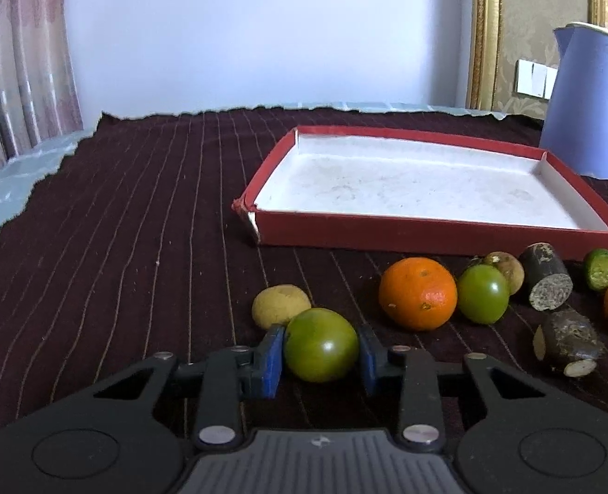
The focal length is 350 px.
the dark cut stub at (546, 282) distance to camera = 18 cm
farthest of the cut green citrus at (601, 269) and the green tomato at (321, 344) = the cut green citrus
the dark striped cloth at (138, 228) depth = 28 cm
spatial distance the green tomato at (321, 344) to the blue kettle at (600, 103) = 51 cm
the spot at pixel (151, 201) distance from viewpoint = 32 cm
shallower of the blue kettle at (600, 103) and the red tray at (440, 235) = the red tray
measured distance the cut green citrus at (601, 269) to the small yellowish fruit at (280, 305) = 22 cm
